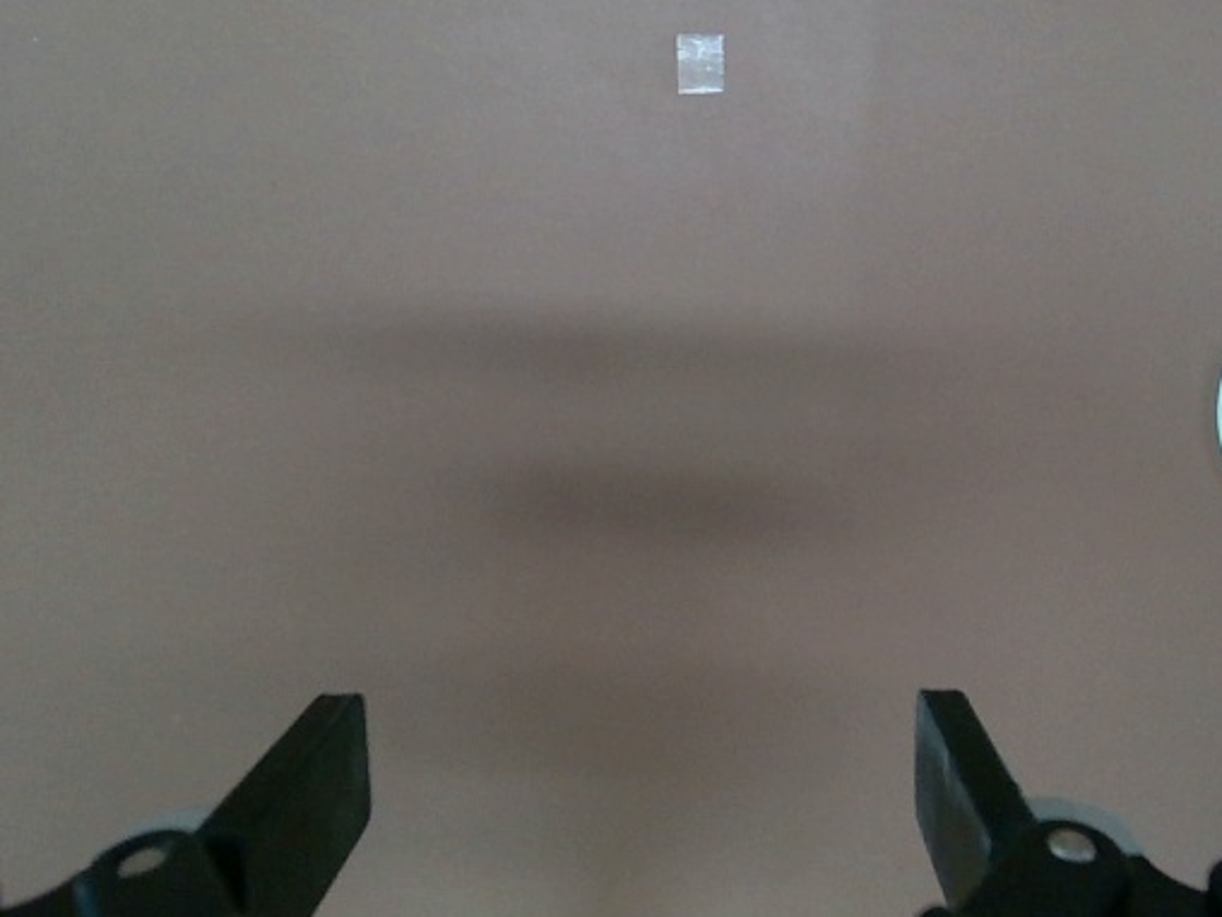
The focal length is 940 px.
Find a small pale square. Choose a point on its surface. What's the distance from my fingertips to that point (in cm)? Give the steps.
Where the fingertips would meet: pixel (641, 712), depth: about 16.4 cm
Small pale square: pixel (701, 63), depth: about 48.5 cm
Forward = object depth - fingertip depth = 48.5 - 16.4 = 32.1 cm
Right of the fingertips: about 1.1 cm
Down from the fingertips: about -21.6 cm
Straight-line distance = sqrt(forward^2 + right^2 + down^2) = sqrt(32.1^2 + 1.1^2 + (-21.6)^2) = 38.7 cm
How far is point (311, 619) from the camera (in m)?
0.55
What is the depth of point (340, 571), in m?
0.54
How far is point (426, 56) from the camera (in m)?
0.48
